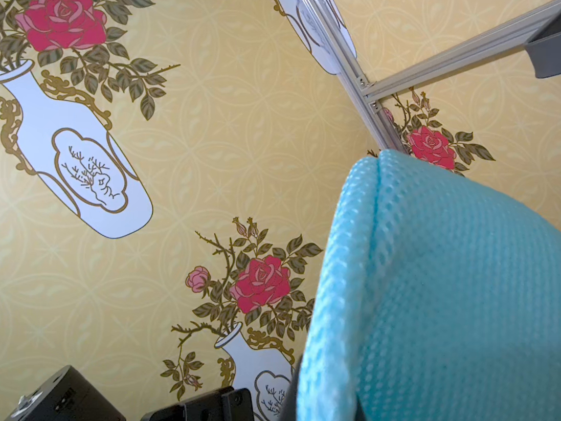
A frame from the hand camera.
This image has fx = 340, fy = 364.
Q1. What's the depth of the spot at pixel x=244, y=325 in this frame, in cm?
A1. It's roughly 77.0 cm from the lens.

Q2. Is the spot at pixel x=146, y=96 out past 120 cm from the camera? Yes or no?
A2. No.

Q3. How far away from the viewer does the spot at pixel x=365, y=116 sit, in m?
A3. Maybe 0.804 m.

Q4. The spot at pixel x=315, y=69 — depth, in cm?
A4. 77.0 cm.

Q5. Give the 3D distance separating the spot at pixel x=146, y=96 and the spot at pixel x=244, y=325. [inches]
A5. 18.7 in

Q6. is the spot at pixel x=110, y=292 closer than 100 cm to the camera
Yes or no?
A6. Yes.

